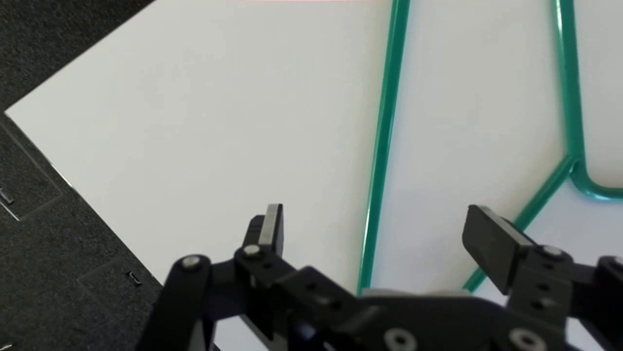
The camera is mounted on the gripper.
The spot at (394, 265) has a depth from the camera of 237 millimetres.
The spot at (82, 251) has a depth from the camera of 1126 millimetres.
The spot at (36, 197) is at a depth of 1056 millimetres.
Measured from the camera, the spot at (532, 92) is 192 millimetres away.
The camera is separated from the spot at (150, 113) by 202 millimetres.
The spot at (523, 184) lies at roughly 213 millimetres from the camera.
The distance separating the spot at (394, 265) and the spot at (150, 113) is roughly 191 millimetres.
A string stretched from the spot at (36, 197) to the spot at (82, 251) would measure 224 millimetres.
